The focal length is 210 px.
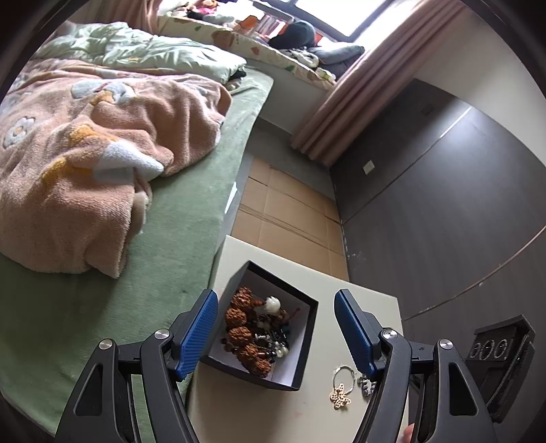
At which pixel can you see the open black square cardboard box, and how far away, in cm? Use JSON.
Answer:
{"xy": [309, 320], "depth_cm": 23.3}

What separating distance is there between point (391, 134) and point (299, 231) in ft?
3.083

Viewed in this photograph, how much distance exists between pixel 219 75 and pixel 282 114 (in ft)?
3.555

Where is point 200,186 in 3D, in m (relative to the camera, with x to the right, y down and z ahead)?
(-0.123, -0.083, 0.326)

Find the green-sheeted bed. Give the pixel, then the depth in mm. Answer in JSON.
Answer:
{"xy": [191, 238], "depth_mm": 268}

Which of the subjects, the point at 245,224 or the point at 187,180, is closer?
the point at 187,180

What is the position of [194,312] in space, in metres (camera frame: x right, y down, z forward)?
(-0.038, 0.035, 0.088)

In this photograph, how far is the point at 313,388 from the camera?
0.233m

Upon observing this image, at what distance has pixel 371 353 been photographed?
0.066 metres

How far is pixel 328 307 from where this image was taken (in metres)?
0.331

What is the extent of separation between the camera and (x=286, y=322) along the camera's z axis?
0.795 feet

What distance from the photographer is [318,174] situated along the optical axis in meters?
1.610

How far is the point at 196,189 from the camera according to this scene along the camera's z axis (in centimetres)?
31.7

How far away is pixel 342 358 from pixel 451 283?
62.0cm

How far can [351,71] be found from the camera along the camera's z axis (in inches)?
40.05

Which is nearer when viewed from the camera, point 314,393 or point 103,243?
point 103,243

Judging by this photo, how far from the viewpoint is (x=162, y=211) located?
10.29 inches

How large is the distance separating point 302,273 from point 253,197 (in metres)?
0.790

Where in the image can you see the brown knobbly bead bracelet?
[240,318]

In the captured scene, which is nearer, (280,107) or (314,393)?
(314,393)
